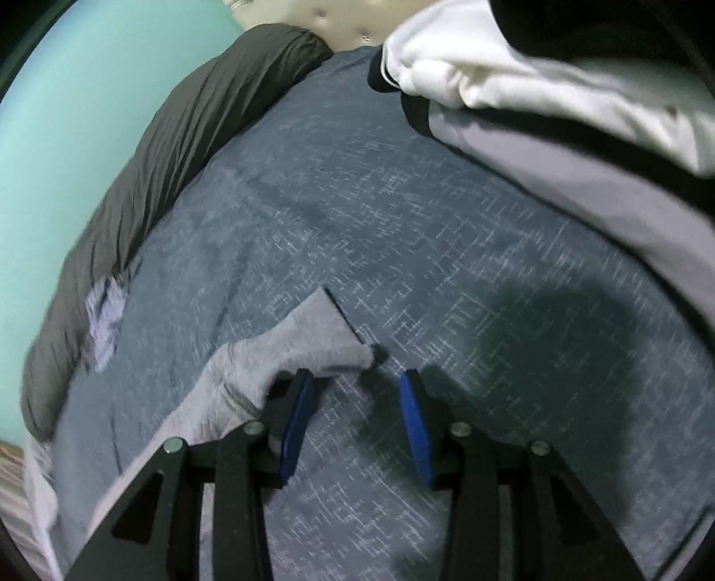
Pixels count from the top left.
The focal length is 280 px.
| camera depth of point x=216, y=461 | 7.0 centimetres |
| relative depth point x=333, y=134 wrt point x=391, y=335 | 15.4 centimetres |
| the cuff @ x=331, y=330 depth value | 17.0 centimetres |
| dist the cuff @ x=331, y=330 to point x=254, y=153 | 41.7 centimetres |
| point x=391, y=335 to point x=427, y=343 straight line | 2.2 centimetres |
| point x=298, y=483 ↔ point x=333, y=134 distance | 37.5 centimetres |
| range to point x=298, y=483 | 14.0 centimetres |
